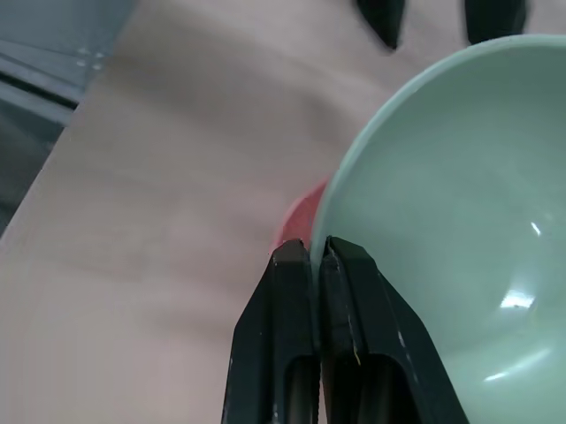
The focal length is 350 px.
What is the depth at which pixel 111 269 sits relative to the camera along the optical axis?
194 mm

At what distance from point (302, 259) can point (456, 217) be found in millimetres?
69

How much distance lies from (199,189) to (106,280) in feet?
0.249

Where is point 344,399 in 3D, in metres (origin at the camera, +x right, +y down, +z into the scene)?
(0.012, 0.035, 0.064)

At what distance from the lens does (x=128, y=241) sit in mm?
201

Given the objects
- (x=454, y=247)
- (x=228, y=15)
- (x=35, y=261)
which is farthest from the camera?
(x=228, y=15)

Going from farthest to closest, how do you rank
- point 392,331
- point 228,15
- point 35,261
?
point 228,15 > point 35,261 > point 392,331

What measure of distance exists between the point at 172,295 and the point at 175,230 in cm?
3.8

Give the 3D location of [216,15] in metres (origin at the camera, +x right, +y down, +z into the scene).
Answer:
(-0.049, -0.155, 0.272)

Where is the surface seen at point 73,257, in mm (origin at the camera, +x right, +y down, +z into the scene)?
(-111, 25, 188)

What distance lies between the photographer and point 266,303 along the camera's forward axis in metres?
0.068

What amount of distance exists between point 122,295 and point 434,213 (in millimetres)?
165

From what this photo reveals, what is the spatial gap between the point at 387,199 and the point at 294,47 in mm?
231

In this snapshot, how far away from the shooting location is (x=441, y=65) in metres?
0.074

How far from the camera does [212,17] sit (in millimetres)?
270

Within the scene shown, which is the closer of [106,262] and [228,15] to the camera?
[106,262]

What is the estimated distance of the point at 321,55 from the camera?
0.301 metres

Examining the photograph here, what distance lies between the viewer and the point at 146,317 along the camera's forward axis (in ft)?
0.633

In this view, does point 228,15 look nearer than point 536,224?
No

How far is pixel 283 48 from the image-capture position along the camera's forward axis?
28.9 centimetres

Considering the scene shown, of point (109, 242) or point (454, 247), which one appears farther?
point (109, 242)

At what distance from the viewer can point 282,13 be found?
298 millimetres
